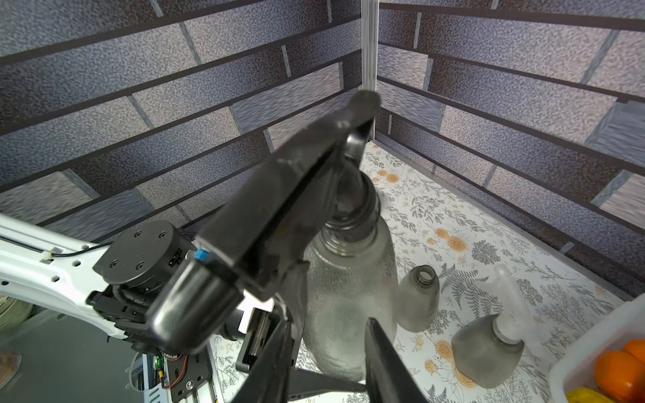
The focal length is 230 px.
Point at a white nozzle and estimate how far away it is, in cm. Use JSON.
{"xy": [516, 323], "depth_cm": 27.5}
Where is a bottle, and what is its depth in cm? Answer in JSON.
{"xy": [417, 301], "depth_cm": 37.2}
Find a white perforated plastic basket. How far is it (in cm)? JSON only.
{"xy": [583, 349], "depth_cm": 31.3}
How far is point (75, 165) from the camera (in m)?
0.47
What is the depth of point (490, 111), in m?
0.52
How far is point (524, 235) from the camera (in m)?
0.55
